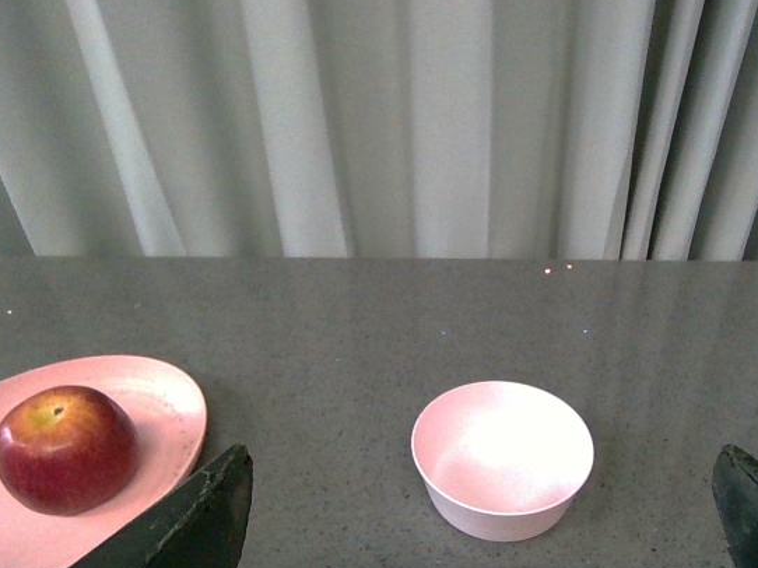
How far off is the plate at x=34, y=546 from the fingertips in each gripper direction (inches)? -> 10.5 left / 8.8 down / 6.4 forward
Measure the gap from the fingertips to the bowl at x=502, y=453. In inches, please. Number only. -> 13.2
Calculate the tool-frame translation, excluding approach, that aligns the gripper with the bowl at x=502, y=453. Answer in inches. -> 1.6 right / 8.7 down
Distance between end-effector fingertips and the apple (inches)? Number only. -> 14.1
